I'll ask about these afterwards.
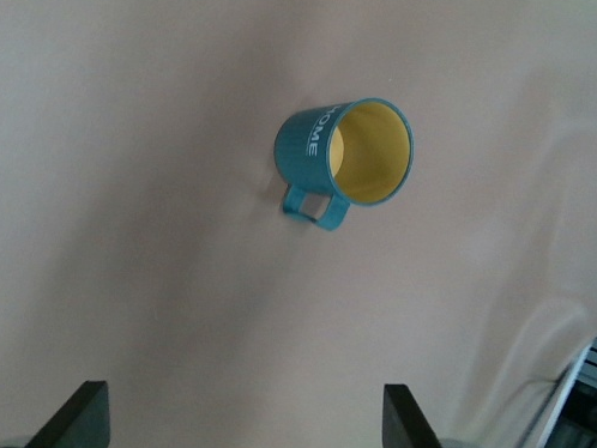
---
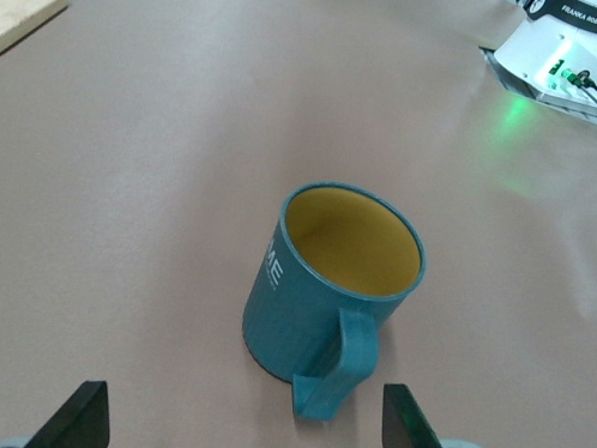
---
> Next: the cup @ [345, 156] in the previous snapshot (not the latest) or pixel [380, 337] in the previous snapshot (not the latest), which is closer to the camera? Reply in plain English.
The cup @ [345, 156] in the previous snapshot (not the latest), by the look of it.
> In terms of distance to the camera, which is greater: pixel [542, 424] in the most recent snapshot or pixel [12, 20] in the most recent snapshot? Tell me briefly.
Looks like pixel [12, 20] in the most recent snapshot.
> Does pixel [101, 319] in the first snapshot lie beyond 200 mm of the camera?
yes
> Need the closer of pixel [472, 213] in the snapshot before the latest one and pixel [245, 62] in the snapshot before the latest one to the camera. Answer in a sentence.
That's pixel [245, 62] in the snapshot before the latest one.
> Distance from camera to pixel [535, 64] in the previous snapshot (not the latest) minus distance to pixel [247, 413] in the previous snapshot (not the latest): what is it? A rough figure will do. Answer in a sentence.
Pixel [535, 64] in the previous snapshot (not the latest) is 128 mm farther back.
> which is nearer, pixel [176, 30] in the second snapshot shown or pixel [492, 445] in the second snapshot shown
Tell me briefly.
Pixel [492, 445] in the second snapshot shown, it seems.
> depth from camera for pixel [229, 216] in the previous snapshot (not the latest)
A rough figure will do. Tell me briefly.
403 mm, roughly.
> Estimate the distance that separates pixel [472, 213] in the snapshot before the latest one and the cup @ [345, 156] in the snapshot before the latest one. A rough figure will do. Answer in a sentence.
It's about 207 mm.
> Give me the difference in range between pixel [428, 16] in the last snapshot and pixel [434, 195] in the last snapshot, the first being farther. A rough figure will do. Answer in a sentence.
I'd say 519 mm.
